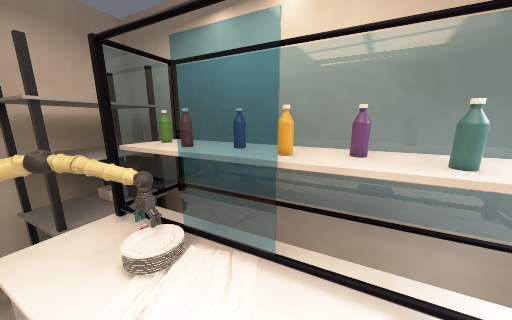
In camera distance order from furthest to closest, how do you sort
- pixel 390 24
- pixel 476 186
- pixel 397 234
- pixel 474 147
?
1. pixel 397 234
2. pixel 390 24
3. pixel 474 147
4. pixel 476 186

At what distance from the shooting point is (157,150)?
1.062m

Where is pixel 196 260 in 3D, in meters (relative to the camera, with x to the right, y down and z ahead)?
(-0.275, 0.464, 0.893)

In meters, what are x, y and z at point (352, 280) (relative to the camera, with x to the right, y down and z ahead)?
(0.338, 0.422, 0.677)

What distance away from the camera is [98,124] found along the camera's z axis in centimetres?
209.2

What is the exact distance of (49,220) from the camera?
1.408 meters

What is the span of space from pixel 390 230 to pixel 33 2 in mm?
3330

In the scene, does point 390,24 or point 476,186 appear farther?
point 390,24

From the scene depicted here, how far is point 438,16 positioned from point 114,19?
2.843m

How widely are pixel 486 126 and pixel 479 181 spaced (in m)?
0.183

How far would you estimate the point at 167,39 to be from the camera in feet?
6.341

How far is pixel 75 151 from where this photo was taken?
166.9 cm

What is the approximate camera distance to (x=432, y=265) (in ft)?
4.220

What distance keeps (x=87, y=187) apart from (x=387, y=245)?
282.9 cm

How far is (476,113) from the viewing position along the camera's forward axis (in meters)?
0.577

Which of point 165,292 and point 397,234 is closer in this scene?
point 165,292

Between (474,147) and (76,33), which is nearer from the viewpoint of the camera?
(474,147)

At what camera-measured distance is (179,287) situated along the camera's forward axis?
74.9cm

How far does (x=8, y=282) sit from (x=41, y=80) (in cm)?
173.4

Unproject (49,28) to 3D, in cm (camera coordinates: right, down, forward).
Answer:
(-181.4, -115.5, 170.0)

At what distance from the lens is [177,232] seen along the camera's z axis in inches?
37.52

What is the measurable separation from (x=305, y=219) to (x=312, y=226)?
0.255 ft

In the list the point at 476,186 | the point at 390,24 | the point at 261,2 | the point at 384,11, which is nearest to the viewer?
the point at 476,186
